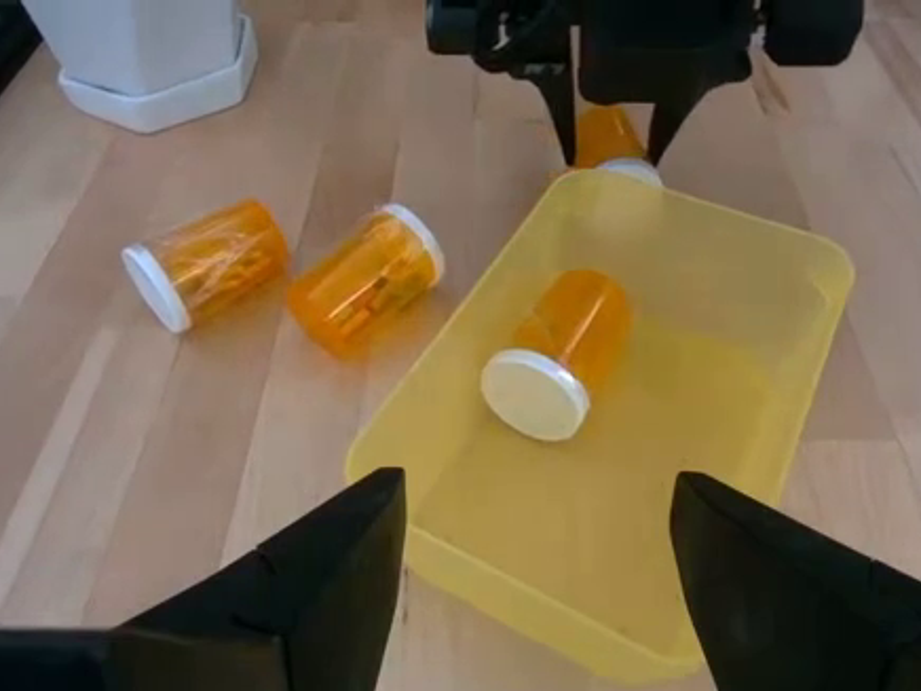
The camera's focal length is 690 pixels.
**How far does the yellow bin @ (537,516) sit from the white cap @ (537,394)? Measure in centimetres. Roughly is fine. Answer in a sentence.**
The actual distance between the white cap @ (537,394) and the yellow bin @ (537,516) is close to 5cm.

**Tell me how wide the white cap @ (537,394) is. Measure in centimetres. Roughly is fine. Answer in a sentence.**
The real-world width of the white cap @ (537,394) is close to 4cm.

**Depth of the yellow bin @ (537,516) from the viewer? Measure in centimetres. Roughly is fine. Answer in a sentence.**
The estimated depth of the yellow bin @ (537,516) from the camera is 28cm.

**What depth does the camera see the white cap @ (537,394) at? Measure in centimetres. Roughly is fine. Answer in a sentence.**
Measured from the camera, the white cap @ (537,394) is 28cm away.

